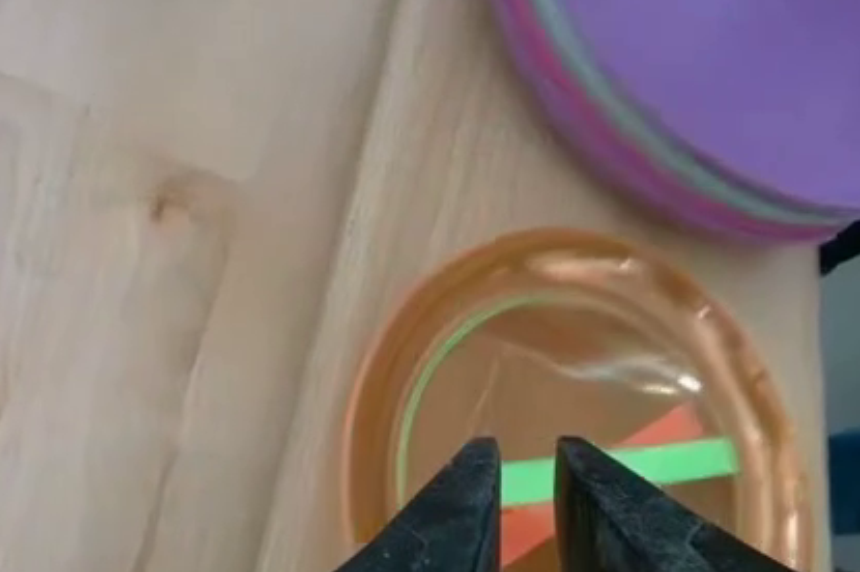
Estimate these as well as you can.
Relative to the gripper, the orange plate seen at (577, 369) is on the right.
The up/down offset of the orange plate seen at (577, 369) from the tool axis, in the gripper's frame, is 2.2 centimetres down.
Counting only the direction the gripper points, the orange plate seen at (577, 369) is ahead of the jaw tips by 10.6 centimetres.
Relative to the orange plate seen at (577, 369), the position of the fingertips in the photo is lower.
